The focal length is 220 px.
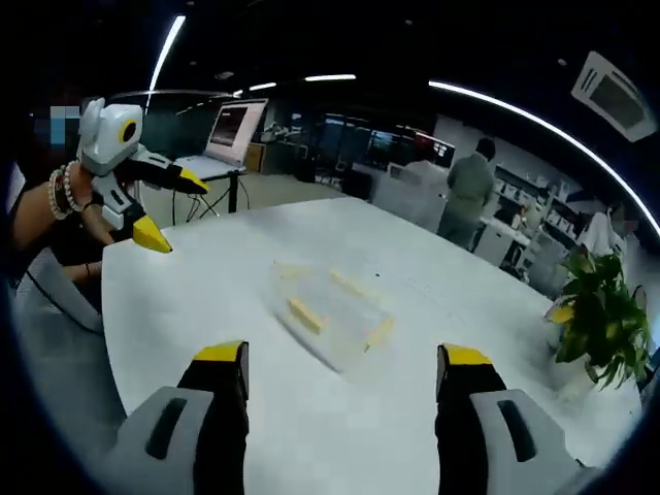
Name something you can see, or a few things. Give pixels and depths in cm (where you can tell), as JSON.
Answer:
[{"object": "container", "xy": [330, 304], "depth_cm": 40.8}, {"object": "stand", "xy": [233, 193], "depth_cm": 83.6}, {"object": "bead bracelet", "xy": [57, 196]}, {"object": "plant", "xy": [598, 309]}]

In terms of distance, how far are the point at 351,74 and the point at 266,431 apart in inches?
217.76

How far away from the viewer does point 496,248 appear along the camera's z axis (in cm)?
244.6

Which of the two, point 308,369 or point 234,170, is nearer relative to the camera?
point 308,369

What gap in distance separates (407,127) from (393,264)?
4.733 metres

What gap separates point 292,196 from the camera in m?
3.762

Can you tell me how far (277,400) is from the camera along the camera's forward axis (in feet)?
0.724

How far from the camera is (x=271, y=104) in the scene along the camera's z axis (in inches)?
192.18

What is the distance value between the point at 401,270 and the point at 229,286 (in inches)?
17.59

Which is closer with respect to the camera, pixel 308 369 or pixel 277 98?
pixel 308 369

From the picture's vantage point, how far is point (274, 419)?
0.196 m

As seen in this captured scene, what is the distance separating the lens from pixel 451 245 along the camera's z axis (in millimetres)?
937

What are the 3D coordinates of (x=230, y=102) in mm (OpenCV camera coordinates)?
(-441, -608, 663)

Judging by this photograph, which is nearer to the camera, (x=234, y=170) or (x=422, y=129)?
(x=234, y=170)

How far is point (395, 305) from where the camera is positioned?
17.74 inches

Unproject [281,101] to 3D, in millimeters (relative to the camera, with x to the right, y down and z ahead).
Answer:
(-1557, -4077, 4812)

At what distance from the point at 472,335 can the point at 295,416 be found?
41.1cm

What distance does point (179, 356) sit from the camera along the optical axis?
0.726 feet
